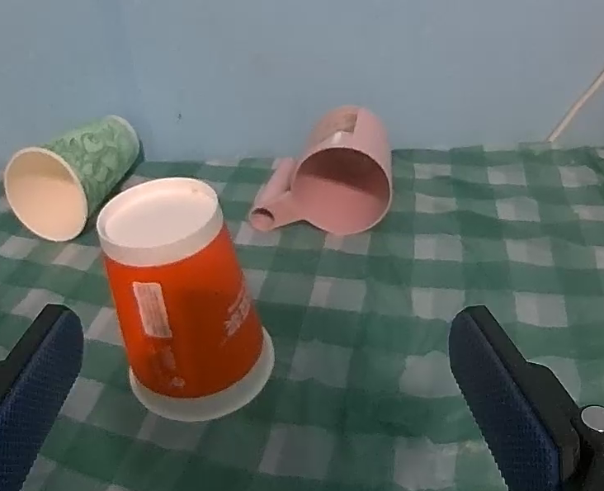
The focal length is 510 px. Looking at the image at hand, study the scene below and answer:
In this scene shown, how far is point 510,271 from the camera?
334 millimetres

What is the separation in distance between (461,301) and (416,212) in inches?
4.23

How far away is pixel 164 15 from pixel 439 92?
270mm

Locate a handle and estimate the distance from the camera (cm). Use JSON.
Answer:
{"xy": [276, 200], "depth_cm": 38.7}

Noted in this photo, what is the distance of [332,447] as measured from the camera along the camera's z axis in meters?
0.242

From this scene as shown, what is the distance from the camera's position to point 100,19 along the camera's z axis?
1.418 feet

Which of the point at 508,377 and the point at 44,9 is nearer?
the point at 508,377

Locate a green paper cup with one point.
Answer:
(70, 179)

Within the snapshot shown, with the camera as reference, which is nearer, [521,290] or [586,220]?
[521,290]

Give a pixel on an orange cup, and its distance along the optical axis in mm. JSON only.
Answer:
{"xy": [190, 303], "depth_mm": 227}

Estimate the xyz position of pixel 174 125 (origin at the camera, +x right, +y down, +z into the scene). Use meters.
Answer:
(-0.130, -0.121, 0.496)

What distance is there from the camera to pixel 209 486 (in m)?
0.227

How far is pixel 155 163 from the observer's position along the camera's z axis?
50.7 cm

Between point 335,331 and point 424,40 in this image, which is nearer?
point 335,331

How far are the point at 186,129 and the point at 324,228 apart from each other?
201mm

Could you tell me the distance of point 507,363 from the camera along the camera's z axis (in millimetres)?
90

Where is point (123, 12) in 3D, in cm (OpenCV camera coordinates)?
(-17.1, -21.9, 42.8)

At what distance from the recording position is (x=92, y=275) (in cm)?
36.6

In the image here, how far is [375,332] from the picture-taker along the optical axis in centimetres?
30.4

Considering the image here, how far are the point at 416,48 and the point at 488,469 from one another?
1.164ft
